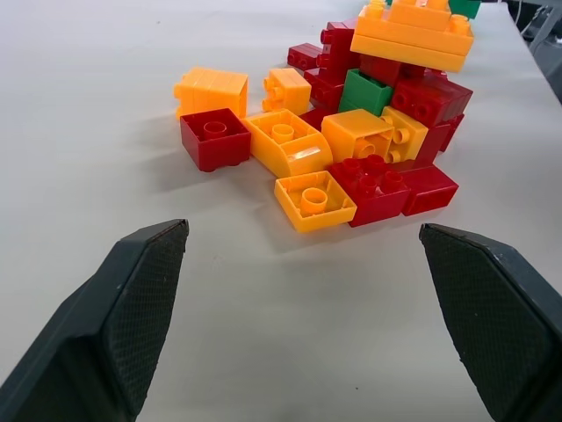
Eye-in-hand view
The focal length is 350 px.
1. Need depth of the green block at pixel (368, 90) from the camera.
20.8 centimeters
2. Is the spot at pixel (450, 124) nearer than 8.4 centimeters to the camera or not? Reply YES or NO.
NO
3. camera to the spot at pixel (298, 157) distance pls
18.0 centimeters
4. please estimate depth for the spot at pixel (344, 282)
15.2 centimeters
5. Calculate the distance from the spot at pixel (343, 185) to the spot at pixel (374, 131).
3.7 centimeters
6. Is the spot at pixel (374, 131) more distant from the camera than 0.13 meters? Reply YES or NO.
YES
